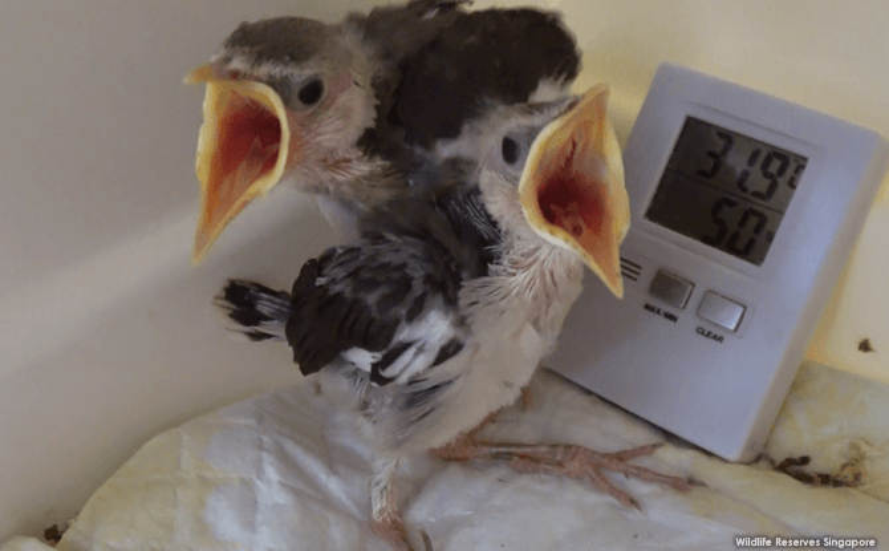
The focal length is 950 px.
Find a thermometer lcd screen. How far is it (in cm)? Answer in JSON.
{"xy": [726, 190], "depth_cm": 26.1}
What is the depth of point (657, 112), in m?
0.269
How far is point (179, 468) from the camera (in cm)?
26.0
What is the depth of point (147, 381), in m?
0.270
